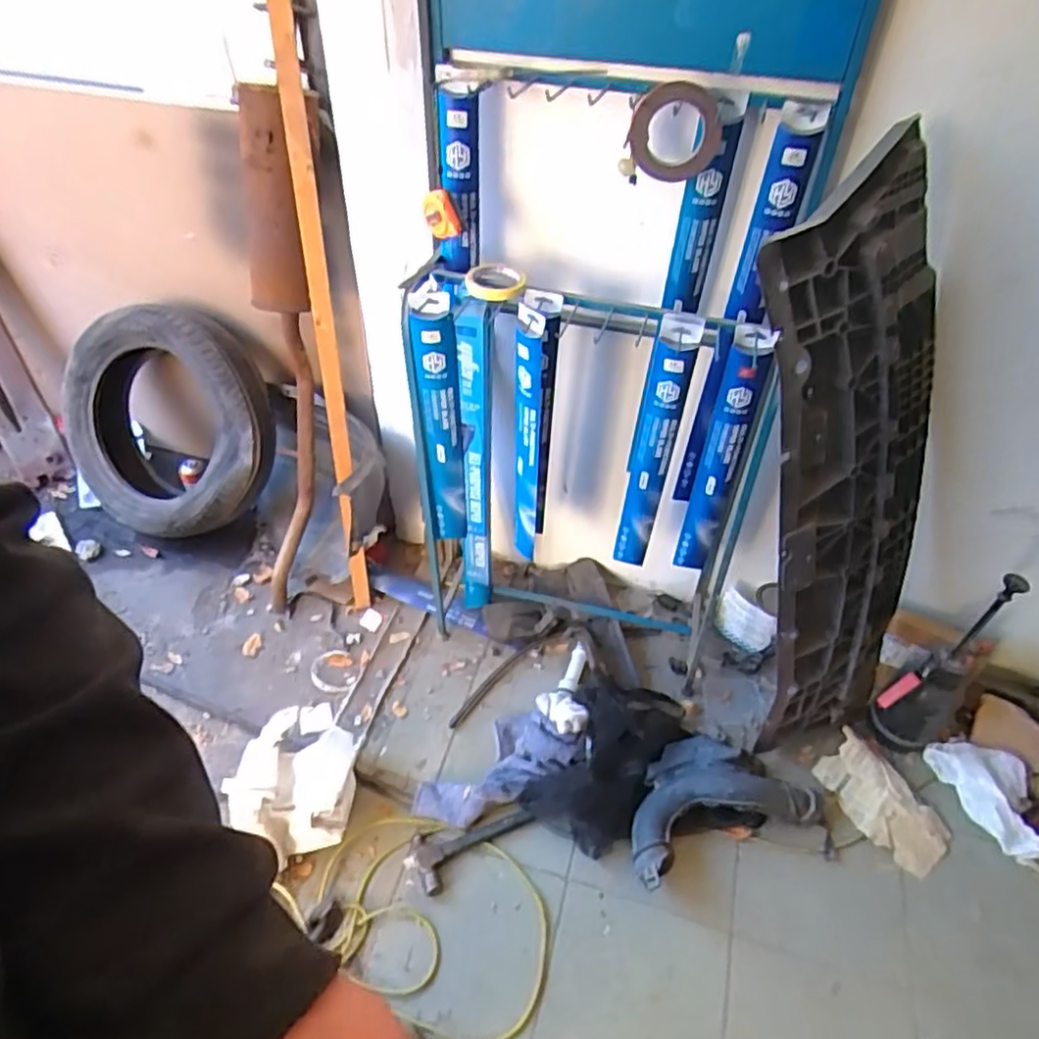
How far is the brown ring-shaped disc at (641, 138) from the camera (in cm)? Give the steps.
Endpoints: (673, 81), (673, 183)
Real size ≈ 14.4 cm
Size in the image = 183 - 81 = 102 px
Focal length ≈ 700 px
Depth = focal length · real size / size in the image = 700 · 14.4 / 102 = 98.8 cm
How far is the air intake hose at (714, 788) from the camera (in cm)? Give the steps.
Endpoints: (633, 868), (817, 793)
Real size ≈ 39.1 cm
Size in the image = √((817 - 633)² + (868 - 793)²) = 199 px
Depth = focal length · real size / size in the image = 700 · 39.1 / 199 = 137.5 cm
